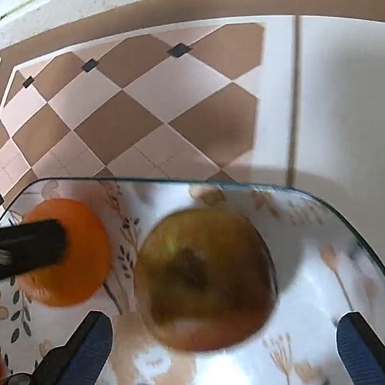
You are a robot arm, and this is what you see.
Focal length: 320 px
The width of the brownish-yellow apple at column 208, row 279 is 6cm.
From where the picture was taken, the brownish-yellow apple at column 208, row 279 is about 12cm away.
